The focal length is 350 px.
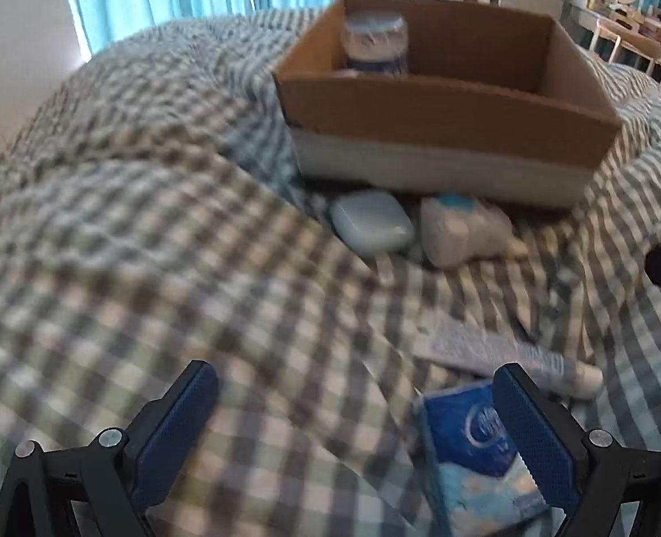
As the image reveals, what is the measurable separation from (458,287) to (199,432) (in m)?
0.17

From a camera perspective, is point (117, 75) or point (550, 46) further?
point (117, 75)

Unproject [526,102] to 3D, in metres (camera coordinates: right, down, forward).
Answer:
(0.106, -0.091, 0.152)

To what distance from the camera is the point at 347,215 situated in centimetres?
22.5

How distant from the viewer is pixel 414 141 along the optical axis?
0.642 feet

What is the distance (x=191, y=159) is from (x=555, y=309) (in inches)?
9.58

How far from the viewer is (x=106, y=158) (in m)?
0.18

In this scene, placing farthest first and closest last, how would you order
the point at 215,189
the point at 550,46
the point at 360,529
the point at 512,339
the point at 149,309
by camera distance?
the point at 550,46
the point at 215,189
the point at 512,339
the point at 149,309
the point at 360,529

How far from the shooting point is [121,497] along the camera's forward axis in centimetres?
4.7

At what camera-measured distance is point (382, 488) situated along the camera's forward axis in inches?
4.62

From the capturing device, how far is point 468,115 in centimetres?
17.1

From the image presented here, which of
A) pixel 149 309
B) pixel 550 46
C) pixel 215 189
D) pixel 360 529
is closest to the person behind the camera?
pixel 360 529

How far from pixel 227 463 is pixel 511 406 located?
93 millimetres

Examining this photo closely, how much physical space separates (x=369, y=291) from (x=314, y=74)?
0.13 metres

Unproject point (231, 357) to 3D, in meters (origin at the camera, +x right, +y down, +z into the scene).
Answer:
(-0.039, 0.035, 0.129)

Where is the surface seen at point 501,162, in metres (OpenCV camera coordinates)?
(0.106, -0.067, 0.192)

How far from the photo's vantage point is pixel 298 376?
0.449 ft

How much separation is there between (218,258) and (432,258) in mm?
129

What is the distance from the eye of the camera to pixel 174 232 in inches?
6.10

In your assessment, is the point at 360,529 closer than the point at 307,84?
Yes

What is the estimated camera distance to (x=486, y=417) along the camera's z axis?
136 mm

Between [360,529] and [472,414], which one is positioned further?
[472,414]

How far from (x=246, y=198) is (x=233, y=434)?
0.14 meters
